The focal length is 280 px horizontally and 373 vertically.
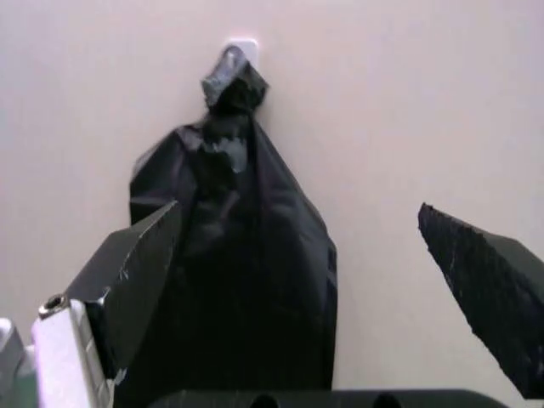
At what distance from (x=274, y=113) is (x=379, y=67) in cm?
13.7

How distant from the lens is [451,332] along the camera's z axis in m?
0.33

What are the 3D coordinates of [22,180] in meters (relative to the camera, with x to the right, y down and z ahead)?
(-0.417, -0.032, 0.460)

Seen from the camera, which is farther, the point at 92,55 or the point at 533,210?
the point at 92,55

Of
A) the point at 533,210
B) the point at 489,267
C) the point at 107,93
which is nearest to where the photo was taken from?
the point at 489,267

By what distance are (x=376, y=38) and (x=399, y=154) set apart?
0.11m

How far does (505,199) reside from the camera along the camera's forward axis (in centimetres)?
31.2

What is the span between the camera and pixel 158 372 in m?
0.38

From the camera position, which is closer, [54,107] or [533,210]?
[533,210]

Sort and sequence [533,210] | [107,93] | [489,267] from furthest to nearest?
[107,93], [533,210], [489,267]

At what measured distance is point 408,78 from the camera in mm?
330

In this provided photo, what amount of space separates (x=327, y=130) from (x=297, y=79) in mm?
64

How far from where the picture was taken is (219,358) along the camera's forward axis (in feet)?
1.17

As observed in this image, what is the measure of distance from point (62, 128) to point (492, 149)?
0.61m

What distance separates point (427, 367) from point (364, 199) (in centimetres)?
17.4

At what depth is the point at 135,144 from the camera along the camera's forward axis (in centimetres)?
41.3

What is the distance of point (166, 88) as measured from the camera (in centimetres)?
40.0

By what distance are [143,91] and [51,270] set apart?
276 mm

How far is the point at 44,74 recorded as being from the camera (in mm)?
444

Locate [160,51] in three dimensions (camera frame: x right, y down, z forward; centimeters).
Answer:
(-15.9, -16.9, 40.0)

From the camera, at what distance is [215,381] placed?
361mm

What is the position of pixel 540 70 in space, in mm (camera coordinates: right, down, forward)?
(300, -112, 301)

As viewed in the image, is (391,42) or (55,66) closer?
(391,42)
